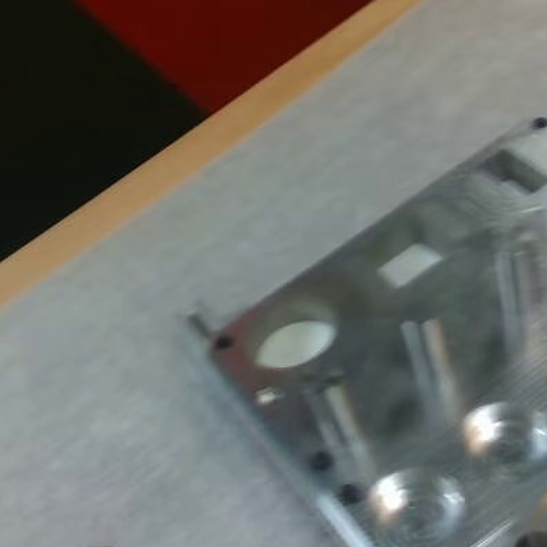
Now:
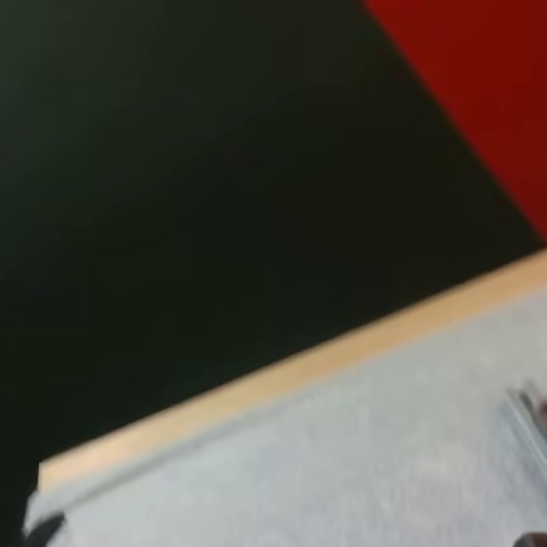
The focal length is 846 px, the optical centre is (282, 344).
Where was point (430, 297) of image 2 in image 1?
[87, 189]
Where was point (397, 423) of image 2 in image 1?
[61, 381]
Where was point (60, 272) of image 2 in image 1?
out of view
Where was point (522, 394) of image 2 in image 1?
[195, 320]
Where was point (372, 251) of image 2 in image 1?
[3, 148]
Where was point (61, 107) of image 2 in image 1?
out of view
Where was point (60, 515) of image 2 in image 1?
out of view
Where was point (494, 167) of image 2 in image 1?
[122, 27]
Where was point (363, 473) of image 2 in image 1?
[31, 456]
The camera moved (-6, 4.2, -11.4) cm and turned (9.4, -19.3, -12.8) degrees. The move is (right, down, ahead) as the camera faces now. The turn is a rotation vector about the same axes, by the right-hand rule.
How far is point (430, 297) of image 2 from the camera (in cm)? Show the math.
In image 1: (87, 189)
Lens distortion: small
Without the rotation = (87, 189) rotated by (-9.4, 19.3, 12.8) degrees = (397, 324)
Parallax in x = 397 − 430 = -33 px
Pixels from centre = 397 − 282 = 115 px
Depth = (focal length × move right − pixels from centre × move ahead) ÷ parallax = (846 × (-6) − 115 × (-11.4)) ÷ (-33) = (-5076 − (-1311)) ÷ (-33) = -3765 ÷ (-33) = 114.1 cm
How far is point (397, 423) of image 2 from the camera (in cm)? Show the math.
In image 1: (61, 381)
Lens distortion: small
Without the rotation = (61, 381) rotated by (-9.4, 19.3, 12.8) degrees = (330, 501)
Parallax in y = 501 − 423 = 78 px
Pixels from centre = 501 − 344 = 157 px
Depth = (focal length × move down − pixels from centre × move ahead) ÷ parallax = (846 × 4.2 − 157 × (-11.4)) ÷ 78 = (3553.2 − (-1789.8)) ÷ 78 = 5343 ÷ 78 = 68.5 cm
